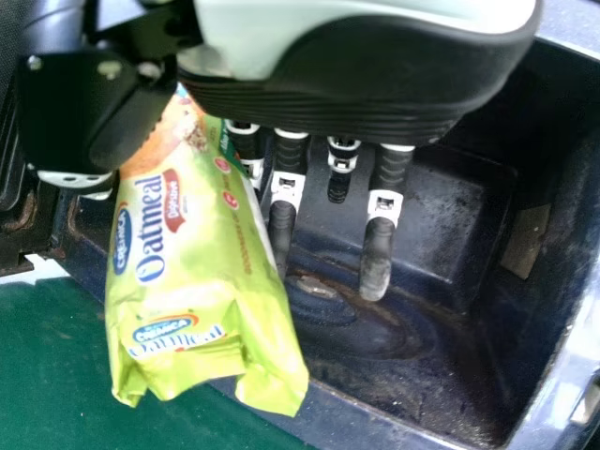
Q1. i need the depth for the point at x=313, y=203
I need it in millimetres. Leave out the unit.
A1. 450

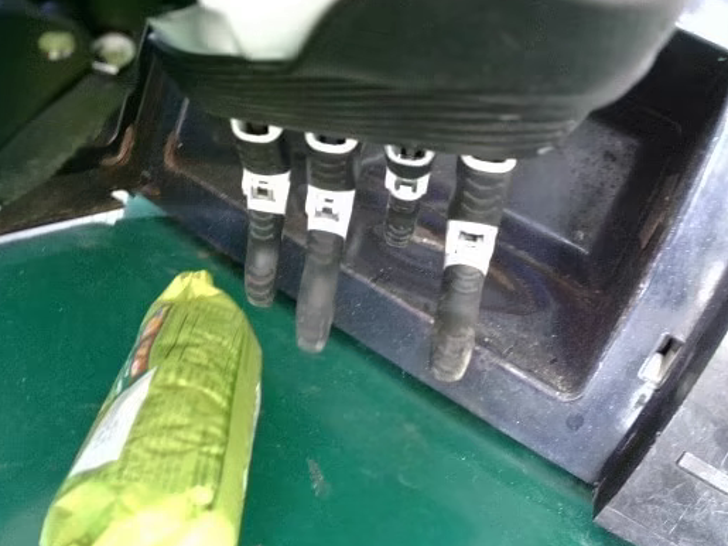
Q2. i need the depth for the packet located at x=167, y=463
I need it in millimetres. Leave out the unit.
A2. 118

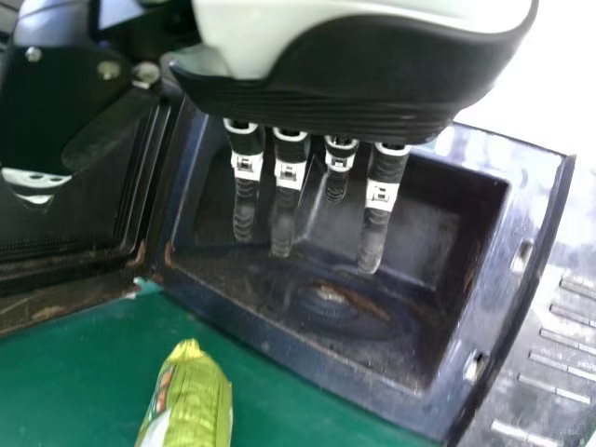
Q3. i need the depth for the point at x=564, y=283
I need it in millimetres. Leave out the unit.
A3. 174

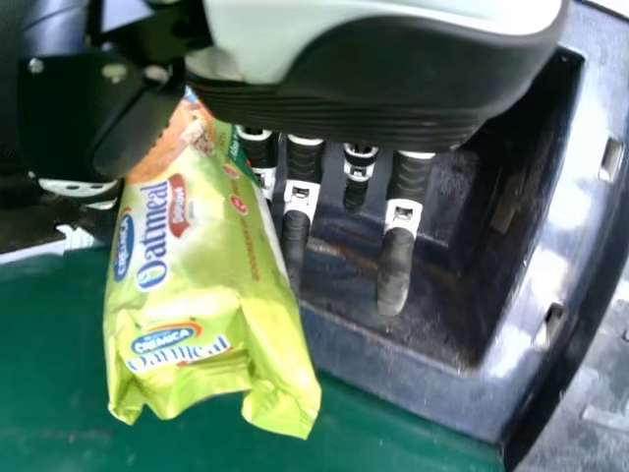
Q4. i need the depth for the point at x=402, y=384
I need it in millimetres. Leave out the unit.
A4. 186

